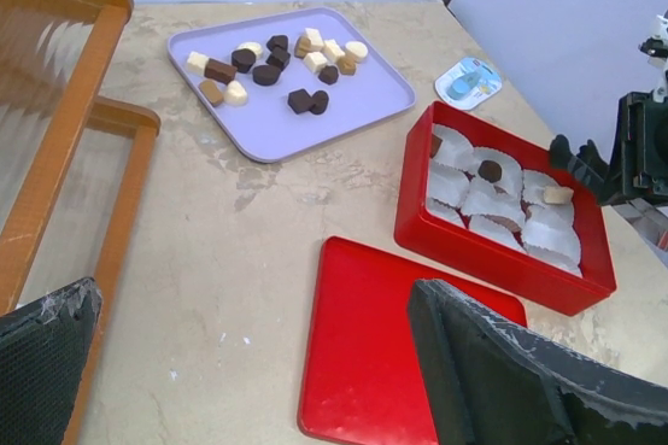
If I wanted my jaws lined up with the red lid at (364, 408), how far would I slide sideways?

7.2 centimeters to the right

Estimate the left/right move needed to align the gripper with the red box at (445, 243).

17.3 centimeters to the right

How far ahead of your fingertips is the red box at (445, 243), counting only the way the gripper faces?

approx. 26.4 centimeters

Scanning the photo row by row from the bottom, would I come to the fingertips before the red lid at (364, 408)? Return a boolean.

false

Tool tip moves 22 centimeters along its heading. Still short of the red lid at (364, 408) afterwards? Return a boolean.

false

